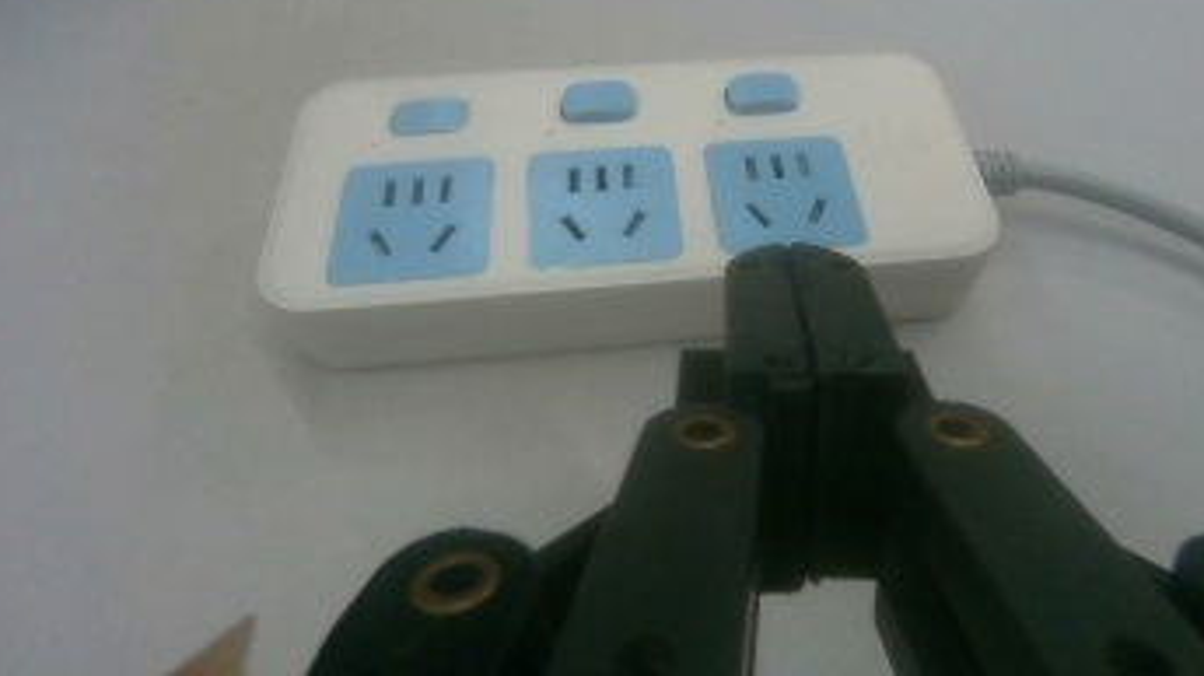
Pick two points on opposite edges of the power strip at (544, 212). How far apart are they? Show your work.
Actual span ≈ 16.4 cm
Opposite edges: (271, 229), (980, 185)
Apparent span = sqrt((980 - 271)^2 + (229 - 185)^2) = 710 px
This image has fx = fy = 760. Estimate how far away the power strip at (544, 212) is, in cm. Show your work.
Distance = focal length * actual span / apparent span = 760 * 16.4 / 710 = 17.6 cm
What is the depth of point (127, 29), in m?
0.24
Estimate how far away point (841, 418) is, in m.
0.08
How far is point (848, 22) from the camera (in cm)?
26.4
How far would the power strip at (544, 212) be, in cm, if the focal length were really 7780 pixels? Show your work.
Distance = focal length * actual span / apparent span = 7780 * 16.4 / 710 = 179.7 cm
